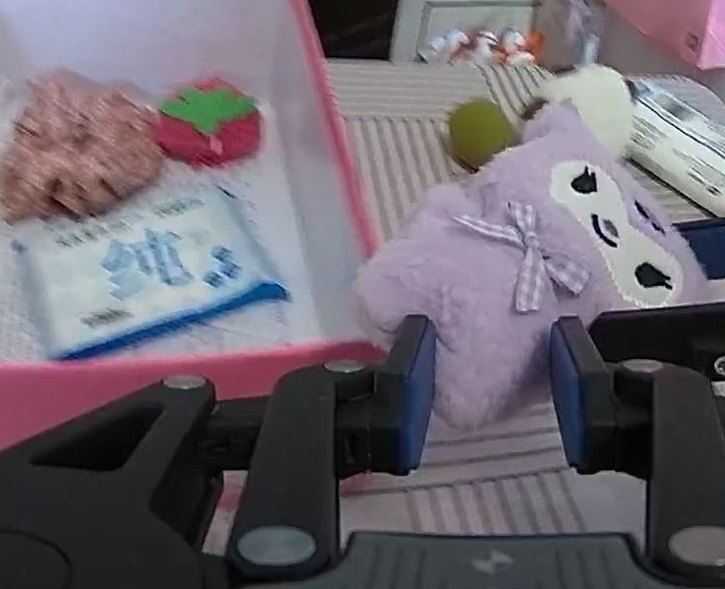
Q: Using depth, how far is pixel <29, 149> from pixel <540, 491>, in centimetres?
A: 31.6 cm
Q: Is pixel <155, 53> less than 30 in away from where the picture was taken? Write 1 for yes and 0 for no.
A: 1
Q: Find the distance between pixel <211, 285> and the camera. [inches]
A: 14.1 in
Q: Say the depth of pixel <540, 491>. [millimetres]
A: 321 mm
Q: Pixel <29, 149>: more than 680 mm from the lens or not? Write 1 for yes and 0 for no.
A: 0
